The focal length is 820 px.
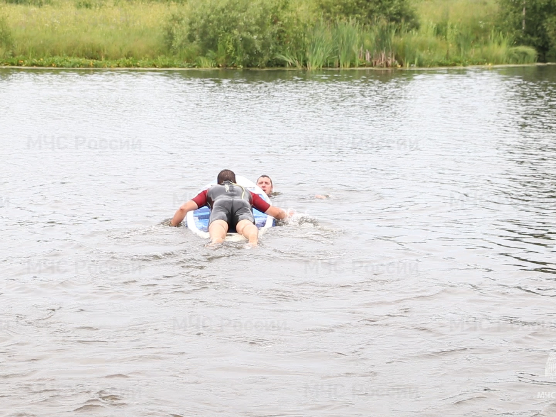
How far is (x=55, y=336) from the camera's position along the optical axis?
27.0ft

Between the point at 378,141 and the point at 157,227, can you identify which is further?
the point at 378,141

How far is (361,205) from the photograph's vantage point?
1475cm

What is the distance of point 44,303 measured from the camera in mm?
9222

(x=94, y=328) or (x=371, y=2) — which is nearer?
(x=94, y=328)

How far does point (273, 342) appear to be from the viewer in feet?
26.7

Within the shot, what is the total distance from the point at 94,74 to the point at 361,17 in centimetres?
1621

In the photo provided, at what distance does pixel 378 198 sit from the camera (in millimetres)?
15375

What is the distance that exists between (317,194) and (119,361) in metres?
8.64

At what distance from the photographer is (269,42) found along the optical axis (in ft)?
139

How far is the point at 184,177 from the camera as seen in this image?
17.2 m

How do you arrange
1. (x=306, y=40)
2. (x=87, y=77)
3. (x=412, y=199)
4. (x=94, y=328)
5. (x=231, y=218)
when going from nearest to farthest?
(x=94, y=328), (x=231, y=218), (x=412, y=199), (x=87, y=77), (x=306, y=40)

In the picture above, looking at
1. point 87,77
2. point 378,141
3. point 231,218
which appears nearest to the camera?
point 231,218

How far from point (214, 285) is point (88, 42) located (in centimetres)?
3558

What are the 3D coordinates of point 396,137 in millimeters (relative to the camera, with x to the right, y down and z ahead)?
(3257, -1962, 22811)

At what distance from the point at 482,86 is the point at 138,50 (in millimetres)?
18340

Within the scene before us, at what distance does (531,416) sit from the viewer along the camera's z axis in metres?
6.74

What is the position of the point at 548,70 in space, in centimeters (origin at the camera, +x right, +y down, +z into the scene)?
(1388, -712, 4281)

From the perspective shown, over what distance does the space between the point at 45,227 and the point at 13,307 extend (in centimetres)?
382

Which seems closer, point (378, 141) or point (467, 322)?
point (467, 322)

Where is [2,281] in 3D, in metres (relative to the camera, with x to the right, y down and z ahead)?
(-3.39, 0.89, 10.03)

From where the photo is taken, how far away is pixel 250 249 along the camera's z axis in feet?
37.4

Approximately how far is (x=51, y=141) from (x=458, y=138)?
35.8 ft
